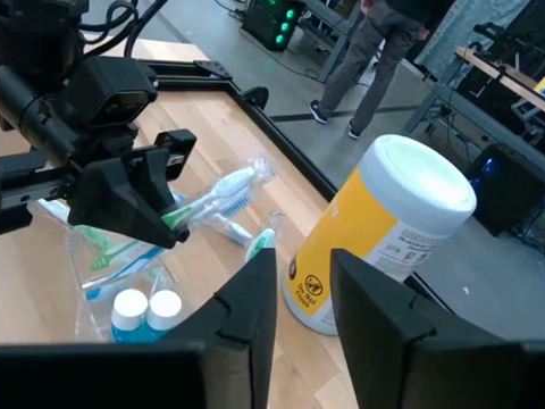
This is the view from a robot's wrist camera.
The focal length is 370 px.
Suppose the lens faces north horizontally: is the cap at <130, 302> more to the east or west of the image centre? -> west
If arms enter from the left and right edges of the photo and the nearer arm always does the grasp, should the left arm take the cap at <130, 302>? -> yes
